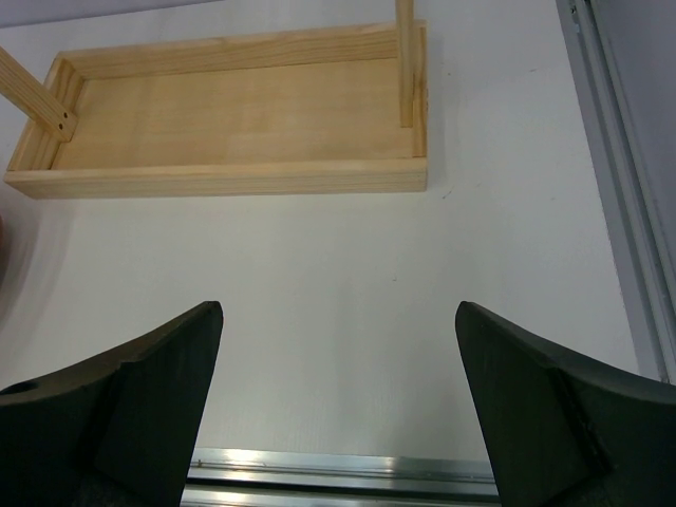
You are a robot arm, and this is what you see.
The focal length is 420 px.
Which of point (428,278) or point (170,235) is the shorter distance from the camera?
Point (428,278)
how far point (513,259) from point (161,223)
Around 0.450m
Point (428,278) to point (421,354), how far?
Around 0.087m
Depth to point (161,223), please.
Around 0.556m
what depth is point (207,315) at
Around 0.135m
Quick one: depth of point (421,354)?
Around 0.444m
Give the 3D distance separating point (214,229) and point (170,235).
Around 0.062m
Estimate depth: point (214,229).
Around 0.539m
